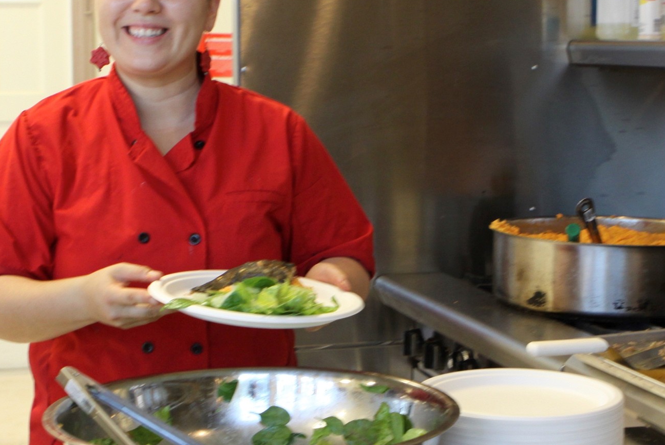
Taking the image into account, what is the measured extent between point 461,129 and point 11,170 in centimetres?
134

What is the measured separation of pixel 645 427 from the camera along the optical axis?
1.75 meters

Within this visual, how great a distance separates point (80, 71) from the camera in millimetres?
5531

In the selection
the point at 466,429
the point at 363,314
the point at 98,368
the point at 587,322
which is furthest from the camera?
the point at 363,314

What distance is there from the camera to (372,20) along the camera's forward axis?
279 centimetres

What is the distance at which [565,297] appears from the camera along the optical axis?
2227 mm

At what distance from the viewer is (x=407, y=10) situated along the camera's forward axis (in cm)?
281

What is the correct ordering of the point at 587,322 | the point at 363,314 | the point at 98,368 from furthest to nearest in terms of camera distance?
the point at 363,314 → the point at 587,322 → the point at 98,368

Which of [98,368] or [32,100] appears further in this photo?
[32,100]

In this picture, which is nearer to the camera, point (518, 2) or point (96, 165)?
point (96, 165)

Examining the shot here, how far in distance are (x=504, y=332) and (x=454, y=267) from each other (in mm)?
744

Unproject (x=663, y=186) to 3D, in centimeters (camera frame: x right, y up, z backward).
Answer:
(87, 9, -300)

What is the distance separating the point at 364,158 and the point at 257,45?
0.37 metres

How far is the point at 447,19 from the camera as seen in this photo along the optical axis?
2833 mm

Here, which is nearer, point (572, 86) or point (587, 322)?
point (587, 322)

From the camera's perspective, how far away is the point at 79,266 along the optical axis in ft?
5.98

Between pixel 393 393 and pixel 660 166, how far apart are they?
1786mm

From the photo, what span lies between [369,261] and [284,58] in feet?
2.93

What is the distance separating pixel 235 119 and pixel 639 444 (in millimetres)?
819

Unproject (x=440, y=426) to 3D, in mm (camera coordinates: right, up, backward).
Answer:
(118, -222, -1258)

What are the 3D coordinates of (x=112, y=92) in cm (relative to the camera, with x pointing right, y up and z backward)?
(-35, 21, -188)

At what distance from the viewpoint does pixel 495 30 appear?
113 inches

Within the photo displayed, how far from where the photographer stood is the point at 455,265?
2895mm
